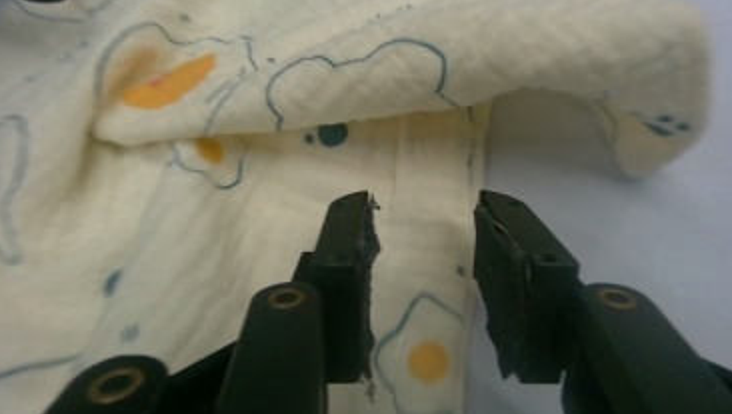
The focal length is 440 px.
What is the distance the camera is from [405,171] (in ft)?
0.45

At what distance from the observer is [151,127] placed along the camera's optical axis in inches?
6.55

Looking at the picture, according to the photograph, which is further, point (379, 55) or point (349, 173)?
point (349, 173)

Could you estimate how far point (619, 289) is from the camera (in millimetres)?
68

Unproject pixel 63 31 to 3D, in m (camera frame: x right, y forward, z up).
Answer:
(-0.133, 0.195, 0.078)

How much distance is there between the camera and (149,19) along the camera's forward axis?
185 mm

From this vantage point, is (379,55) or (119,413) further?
(379,55)

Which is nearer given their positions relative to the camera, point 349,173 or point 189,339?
point 189,339

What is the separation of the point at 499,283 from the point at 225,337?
0.08 meters

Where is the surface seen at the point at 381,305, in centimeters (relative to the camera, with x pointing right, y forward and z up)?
(0.4, 11.6, -2.6)

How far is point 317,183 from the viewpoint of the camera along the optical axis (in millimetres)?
149

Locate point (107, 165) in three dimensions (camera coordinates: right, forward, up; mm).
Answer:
(-100, 172, 16)

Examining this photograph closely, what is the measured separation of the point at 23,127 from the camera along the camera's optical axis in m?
0.17

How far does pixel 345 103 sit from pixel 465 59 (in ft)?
0.12

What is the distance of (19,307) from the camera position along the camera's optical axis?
0.460 ft

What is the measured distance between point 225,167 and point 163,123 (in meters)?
0.03

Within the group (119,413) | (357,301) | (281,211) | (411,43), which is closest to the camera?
(119,413)

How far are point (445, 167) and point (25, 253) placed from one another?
0.475 feet

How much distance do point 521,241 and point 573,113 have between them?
9.1cm

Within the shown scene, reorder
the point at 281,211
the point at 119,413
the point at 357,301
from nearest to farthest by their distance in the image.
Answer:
the point at 119,413 < the point at 357,301 < the point at 281,211

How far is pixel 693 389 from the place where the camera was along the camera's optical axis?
0.05 metres

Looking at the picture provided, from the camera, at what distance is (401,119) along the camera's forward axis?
0.15 meters

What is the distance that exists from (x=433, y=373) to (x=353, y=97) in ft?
0.25
